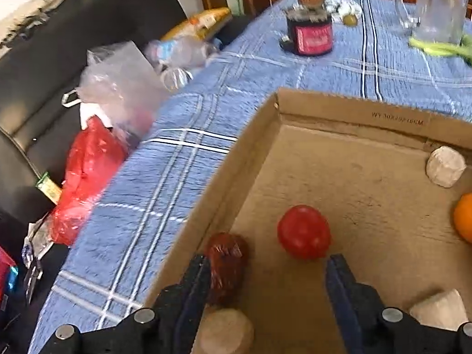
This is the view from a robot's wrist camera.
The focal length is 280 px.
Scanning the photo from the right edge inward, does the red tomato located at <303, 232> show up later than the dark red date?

no

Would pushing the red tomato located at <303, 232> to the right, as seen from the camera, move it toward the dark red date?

no

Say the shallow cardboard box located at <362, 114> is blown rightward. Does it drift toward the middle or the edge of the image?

the edge

